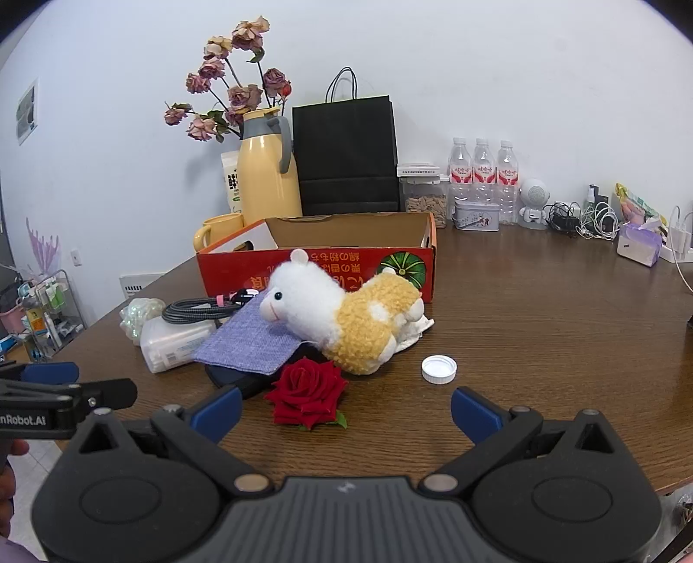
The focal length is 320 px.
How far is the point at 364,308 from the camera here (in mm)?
250

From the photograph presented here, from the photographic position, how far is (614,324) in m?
0.297

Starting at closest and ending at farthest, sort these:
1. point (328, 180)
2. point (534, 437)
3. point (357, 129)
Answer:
point (534, 437)
point (357, 129)
point (328, 180)

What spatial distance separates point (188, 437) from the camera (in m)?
0.069

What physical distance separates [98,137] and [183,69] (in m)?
0.539

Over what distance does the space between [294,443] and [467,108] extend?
854 mm

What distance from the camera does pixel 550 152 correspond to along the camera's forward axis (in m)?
0.667

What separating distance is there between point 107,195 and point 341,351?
4.572ft

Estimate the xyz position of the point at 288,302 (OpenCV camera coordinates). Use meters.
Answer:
(-0.046, -0.008, 0.250)

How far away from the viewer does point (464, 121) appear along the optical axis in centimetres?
69.5

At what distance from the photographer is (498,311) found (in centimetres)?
35.2

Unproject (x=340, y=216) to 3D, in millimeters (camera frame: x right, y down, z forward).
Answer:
(-14, -178, 580)

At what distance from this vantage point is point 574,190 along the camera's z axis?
0.695 meters

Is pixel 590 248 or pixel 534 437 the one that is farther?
pixel 590 248

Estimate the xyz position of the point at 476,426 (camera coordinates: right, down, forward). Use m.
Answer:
(0.047, 0.042, 0.106)

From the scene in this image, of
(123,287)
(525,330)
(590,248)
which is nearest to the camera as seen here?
(525,330)

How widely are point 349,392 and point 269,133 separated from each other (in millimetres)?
598

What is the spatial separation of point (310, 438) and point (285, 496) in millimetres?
174

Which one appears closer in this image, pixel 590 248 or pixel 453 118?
pixel 590 248

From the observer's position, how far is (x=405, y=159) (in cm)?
78.4

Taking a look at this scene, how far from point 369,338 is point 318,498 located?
18.9 cm

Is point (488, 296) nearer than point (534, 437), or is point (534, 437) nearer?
point (534, 437)

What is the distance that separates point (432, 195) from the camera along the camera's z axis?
69.7 centimetres
